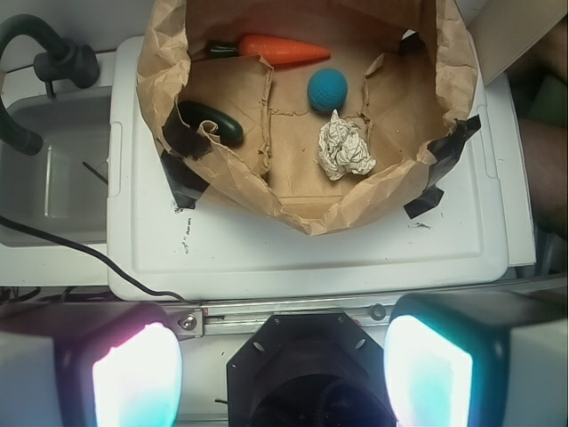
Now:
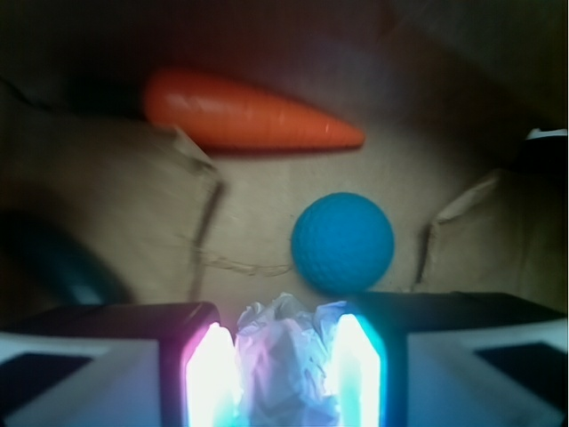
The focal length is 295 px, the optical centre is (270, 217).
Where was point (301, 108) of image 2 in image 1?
[302, 43]
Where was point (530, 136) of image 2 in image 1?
[402, 38]
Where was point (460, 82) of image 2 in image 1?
[361, 20]
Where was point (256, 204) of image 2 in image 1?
[289, 87]
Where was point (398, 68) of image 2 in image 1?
[338, 20]
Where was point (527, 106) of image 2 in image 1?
[384, 22]
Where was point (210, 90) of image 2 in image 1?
[265, 40]
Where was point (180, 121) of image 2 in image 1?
[256, 54]
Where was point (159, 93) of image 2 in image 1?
[246, 44]
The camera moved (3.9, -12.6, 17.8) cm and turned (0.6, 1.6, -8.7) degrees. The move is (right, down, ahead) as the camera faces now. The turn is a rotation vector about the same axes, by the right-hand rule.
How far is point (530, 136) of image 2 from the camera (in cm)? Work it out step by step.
Match in image 1: (402, 38)
Lens distortion: too large to triangulate
Depth by eye ≈ 12.2 cm
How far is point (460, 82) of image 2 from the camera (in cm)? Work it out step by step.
Match in image 1: (361, 20)
Lens distortion: too large to triangulate
Depth by eye ≈ 10.6 cm
